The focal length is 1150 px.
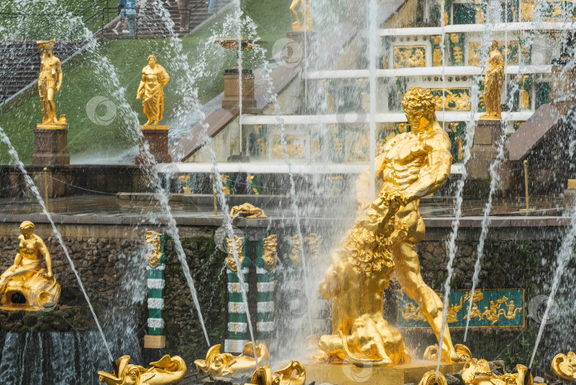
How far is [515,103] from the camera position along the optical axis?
19730 millimetres

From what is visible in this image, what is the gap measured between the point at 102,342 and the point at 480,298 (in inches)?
170

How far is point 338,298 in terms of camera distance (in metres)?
9.26

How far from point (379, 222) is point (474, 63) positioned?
1200cm

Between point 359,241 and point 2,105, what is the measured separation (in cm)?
1705

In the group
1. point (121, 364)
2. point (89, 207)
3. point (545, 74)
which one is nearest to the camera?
point (121, 364)

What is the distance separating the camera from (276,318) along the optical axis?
503 inches

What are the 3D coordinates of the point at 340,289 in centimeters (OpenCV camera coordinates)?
(42, 77, 919)

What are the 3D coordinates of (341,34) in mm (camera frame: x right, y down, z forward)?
(993, -2921, 21334)

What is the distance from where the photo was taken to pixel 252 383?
27.6 ft

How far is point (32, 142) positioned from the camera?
77.4 ft

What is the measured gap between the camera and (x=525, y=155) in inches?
653

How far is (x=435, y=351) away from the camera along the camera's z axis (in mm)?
9627

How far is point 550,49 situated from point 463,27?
1.56 metres

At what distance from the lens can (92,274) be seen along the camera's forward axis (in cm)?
1389

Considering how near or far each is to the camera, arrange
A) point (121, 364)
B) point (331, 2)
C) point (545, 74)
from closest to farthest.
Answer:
1. point (121, 364)
2. point (545, 74)
3. point (331, 2)

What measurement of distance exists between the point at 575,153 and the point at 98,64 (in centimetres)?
1268

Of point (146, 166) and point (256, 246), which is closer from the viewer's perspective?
point (256, 246)

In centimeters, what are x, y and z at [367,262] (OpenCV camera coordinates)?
(63, 55, 913)

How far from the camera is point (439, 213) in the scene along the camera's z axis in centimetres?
1412

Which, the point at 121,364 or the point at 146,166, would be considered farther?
the point at 146,166

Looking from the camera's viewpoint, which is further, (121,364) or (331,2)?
(331,2)

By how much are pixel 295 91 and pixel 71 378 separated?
864cm
